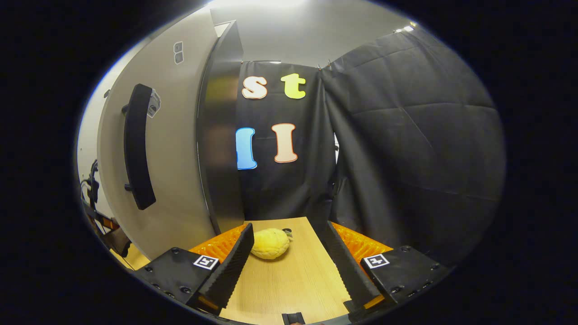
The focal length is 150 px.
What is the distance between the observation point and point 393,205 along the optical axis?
51.5 centimetres

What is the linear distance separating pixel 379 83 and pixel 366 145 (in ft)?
1.236

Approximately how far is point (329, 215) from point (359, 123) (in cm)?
71.3

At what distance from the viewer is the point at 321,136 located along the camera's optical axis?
953 millimetres

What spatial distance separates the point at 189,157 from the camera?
0.803ft

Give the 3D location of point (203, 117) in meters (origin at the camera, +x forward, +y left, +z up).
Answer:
(0.257, 0.190, 0.122)

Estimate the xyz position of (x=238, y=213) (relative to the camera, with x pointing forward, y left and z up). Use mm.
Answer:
(535, 212, -223)

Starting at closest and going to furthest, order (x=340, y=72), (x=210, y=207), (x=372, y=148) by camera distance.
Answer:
(x=210, y=207), (x=372, y=148), (x=340, y=72)

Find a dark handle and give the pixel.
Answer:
(137, 149)

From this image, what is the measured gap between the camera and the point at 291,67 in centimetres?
88.4

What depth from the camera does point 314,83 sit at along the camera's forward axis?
3.065 ft

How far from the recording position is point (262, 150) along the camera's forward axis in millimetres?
896

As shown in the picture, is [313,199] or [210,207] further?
[313,199]

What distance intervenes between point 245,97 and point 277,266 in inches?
41.48

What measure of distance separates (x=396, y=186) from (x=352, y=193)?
0.326 meters

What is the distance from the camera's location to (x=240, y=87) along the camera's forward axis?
0.779 m

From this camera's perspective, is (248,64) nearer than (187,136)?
No

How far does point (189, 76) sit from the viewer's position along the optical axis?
18.8 cm
